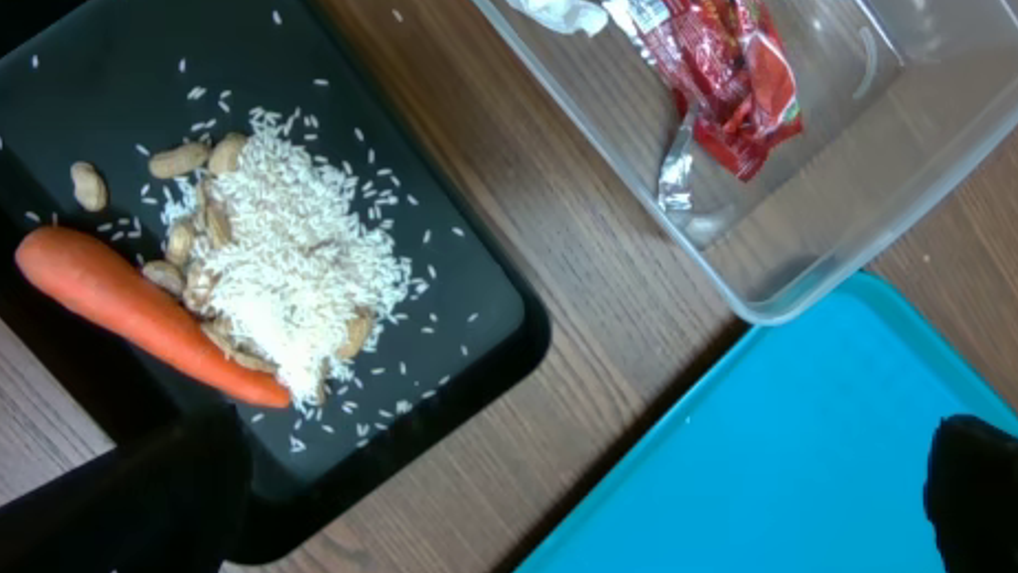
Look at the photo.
Tapping the carrot on its left edge sends it which way, away from the centre or toward the centre of the image?
=> toward the centre
To back away from the carrot, should the gripper move toward the right or left side of the image?
=> right
